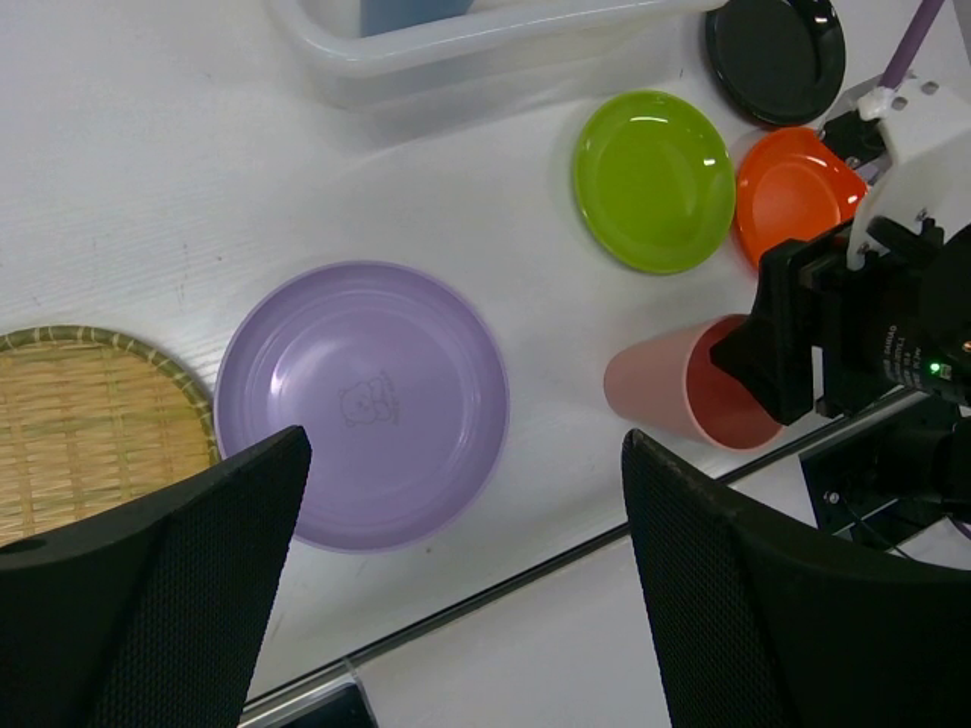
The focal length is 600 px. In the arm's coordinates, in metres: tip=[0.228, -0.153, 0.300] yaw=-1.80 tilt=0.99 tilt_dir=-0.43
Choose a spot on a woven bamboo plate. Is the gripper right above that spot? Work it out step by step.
Woven bamboo plate: pixel (106, 423)
Spot straight below the gripper: (356, 422)
Error right in the picture: about -0.156 m
Error up in the picture: about -0.002 m
Picture right, in the arm's axes = (cos(yaw), sin(yaw)) = (cos(-1.80), sin(-1.80)) = (-0.227, -0.974)
Picture up, in the arm's axes = (-sin(yaw), cos(yaw)) = (0.974, -0.227)
Move = error right * picture right + error up * picture up = -0.156 * (-0.227, -0.974) + (-0.002) * (0.974, -0.227) = (0.033, 0.152) m
Target = tip + move = (0.228, -0.153) + (0.033, 0.152) = (0.261, -0.001) m
Distance to move = sqrt(0.033^2 + 0.152^2) = 0.156 m
Lined up (within 0.02 m)? 0.156 >= 0.02, so no
